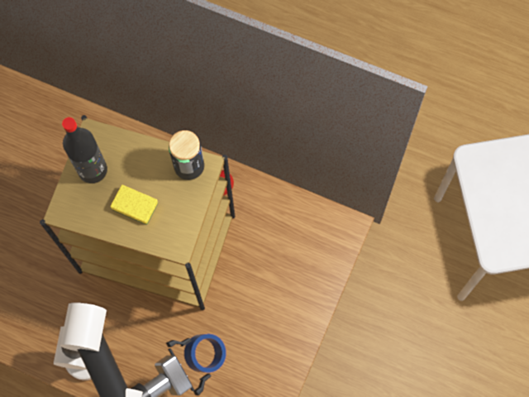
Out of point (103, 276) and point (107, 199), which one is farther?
point (103, 276)

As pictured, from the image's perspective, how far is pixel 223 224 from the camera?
293.3 centimetres

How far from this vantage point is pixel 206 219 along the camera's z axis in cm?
260.3

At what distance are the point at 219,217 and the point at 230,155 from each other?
0.857 metres

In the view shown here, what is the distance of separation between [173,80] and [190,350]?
1.042 metres

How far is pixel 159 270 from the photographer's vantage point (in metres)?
2.560

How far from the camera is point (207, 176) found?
2.471 m

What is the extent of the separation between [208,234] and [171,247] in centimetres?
19.7

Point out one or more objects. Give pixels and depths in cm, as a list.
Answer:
- bottle (83,152): 228.6 cm
- jar (186,155): 232.7 cm

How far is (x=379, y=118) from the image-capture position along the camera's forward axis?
2.767m

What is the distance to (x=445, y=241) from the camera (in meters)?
3.578

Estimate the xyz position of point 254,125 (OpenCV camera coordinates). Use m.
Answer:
(-0.031, -0.242, 3.223)

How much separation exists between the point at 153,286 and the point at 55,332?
0.313 meters

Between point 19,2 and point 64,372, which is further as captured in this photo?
point 19,2

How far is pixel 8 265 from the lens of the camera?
2918mm

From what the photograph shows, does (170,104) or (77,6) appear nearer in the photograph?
(77,6)

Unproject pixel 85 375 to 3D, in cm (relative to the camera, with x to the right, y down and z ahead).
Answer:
(-51.0, 50.3, 277.5)

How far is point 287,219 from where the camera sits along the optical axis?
2.953 metres
